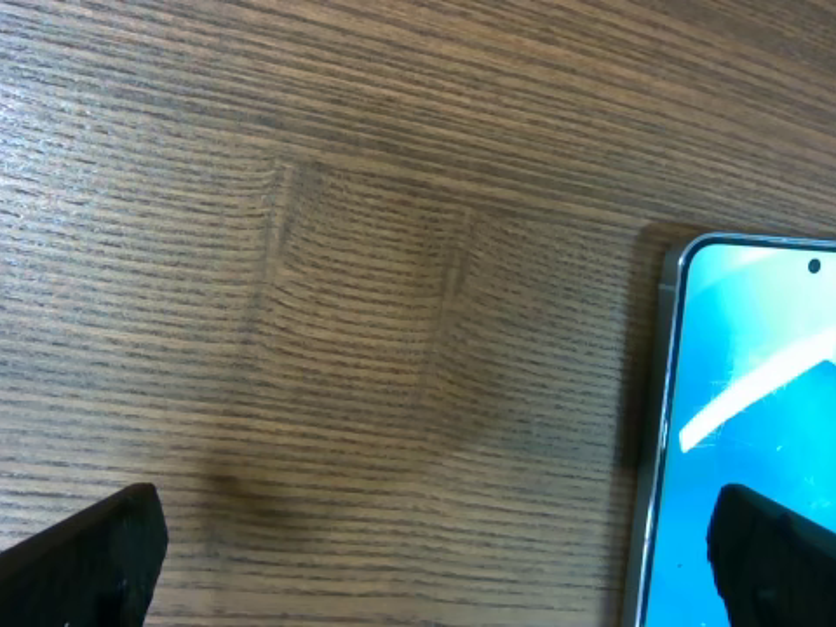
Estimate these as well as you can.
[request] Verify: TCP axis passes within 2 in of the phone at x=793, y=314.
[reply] No
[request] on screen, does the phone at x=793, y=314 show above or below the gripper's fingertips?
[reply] Above
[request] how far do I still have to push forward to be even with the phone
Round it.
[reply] Approximately 2 in
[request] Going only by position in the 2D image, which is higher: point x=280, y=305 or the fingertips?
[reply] Point x=280, y=305
